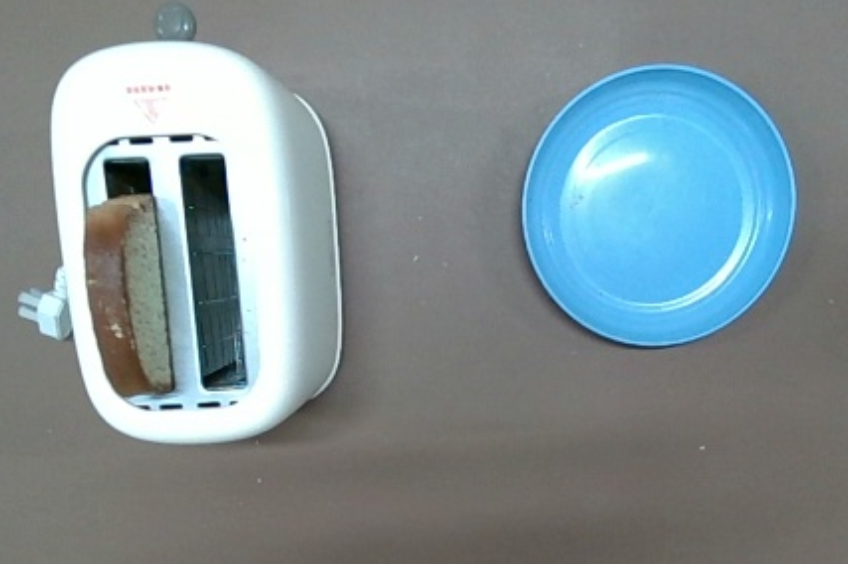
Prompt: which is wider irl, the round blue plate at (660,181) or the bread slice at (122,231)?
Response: the round blue plate

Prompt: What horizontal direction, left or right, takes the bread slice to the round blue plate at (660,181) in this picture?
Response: right

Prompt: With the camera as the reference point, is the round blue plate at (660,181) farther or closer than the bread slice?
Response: farther

